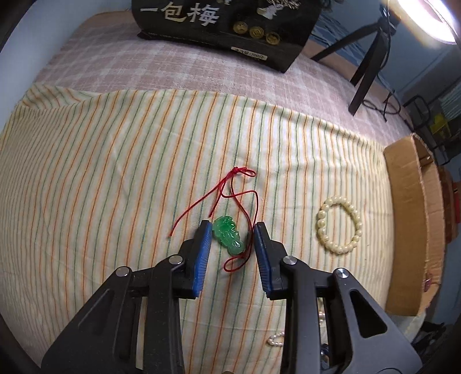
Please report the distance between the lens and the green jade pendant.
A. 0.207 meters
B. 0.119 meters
B.

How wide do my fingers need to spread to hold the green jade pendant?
0.015 meters.

